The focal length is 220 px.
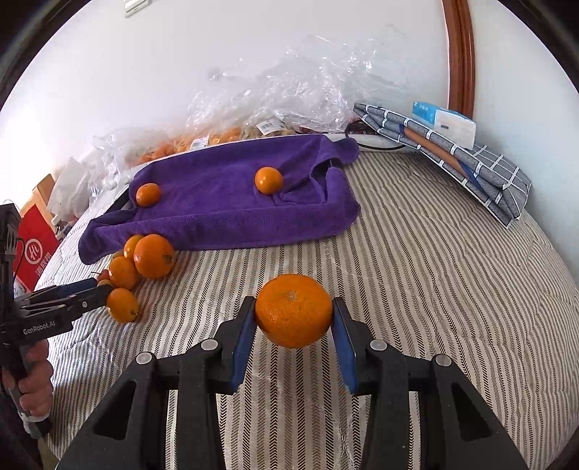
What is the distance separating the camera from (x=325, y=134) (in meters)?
0.33

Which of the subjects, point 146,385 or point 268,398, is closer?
point 146,385

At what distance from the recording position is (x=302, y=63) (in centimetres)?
31.1

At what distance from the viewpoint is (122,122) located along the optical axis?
1.399 feet

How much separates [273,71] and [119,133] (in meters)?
0.35

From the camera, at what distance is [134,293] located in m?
0.18

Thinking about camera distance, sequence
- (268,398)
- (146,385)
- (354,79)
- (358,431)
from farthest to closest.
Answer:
(354,79) → (268,398) → (358,431) → (146,385)

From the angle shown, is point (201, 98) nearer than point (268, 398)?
No

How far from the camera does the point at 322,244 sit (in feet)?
0.65

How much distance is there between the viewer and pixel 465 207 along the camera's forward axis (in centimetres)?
21.7

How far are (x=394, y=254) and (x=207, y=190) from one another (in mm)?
251

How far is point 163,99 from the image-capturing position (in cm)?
40.7

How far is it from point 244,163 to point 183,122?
0.29 meters

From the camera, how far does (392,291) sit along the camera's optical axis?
15.5cm

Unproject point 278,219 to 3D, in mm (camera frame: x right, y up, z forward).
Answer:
(-13, 22, 184)

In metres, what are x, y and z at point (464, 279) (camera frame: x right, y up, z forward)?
(0.148, -0.029, 0.151)

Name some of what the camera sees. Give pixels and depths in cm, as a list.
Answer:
- purple towel [224,213]: 18.6 cm

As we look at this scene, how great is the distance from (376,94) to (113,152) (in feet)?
1.58
